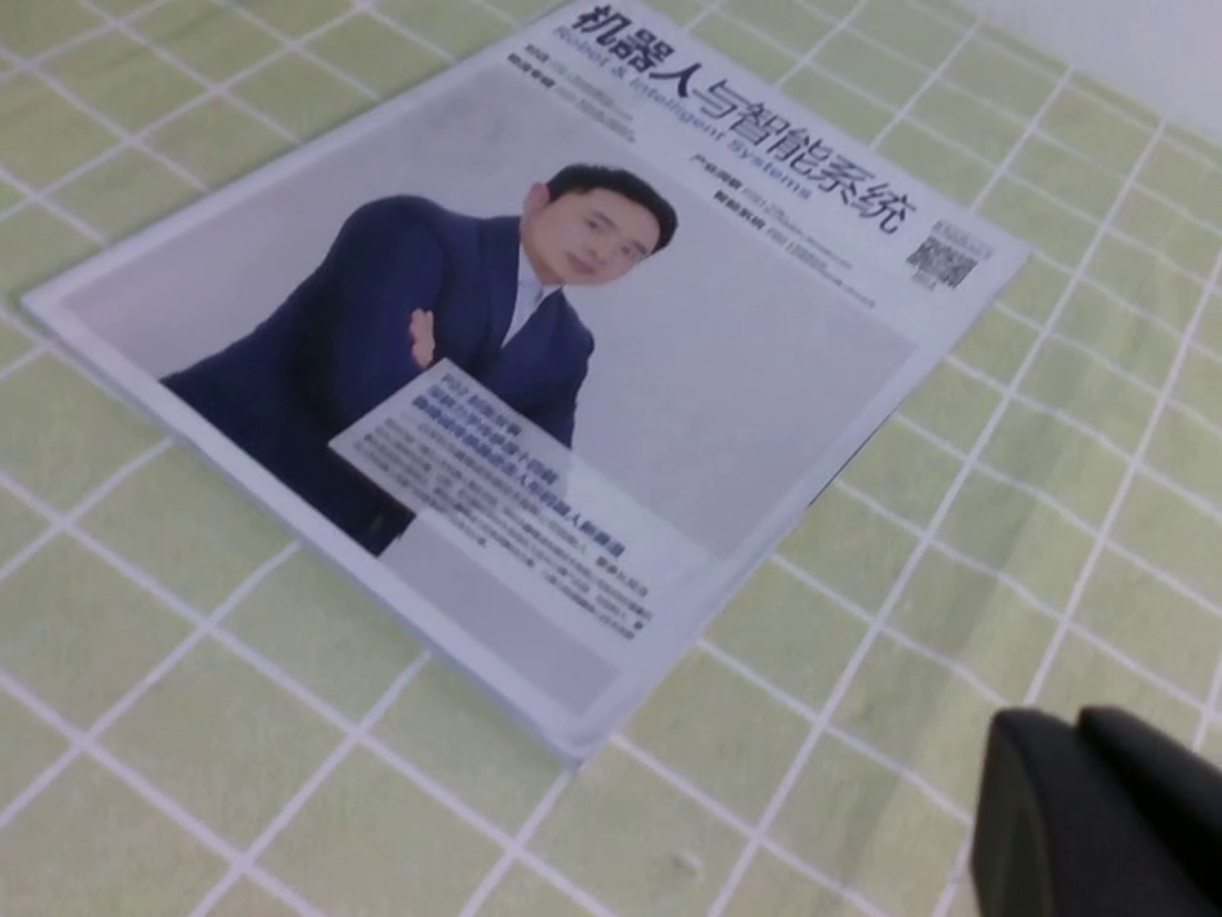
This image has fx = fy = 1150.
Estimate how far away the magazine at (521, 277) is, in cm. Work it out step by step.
Physical size ≈ 21.3 cm
Edge pixels: (340, 126), (802, 511)
Size in the image = √((802 − 340)² + (511 − 126)²) = 601 px
Depth = focal length × physical size / size in the image = 1150 × 21.3 / 601 = 40.8 cm
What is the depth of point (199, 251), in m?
0.367
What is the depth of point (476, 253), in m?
0.392
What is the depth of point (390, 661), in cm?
30.4
